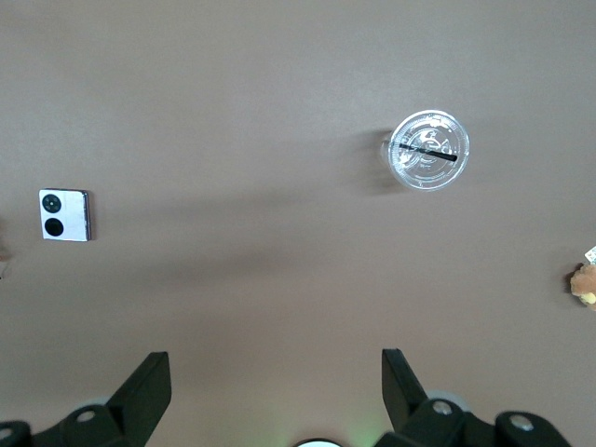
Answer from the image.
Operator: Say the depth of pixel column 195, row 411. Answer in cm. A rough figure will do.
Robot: 69
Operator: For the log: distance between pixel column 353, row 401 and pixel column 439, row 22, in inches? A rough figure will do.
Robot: 26
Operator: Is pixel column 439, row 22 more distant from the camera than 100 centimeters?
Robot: No.
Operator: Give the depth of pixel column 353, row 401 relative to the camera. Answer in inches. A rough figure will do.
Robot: 27
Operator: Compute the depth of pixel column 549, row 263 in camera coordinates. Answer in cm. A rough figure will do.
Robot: 61
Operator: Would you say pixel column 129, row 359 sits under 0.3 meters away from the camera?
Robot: No.
